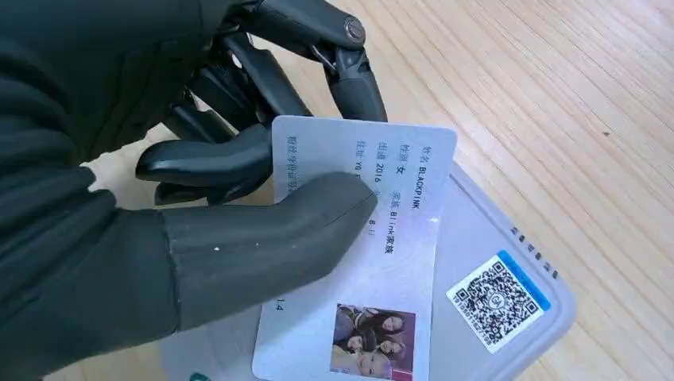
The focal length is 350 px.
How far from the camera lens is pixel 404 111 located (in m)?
0.173
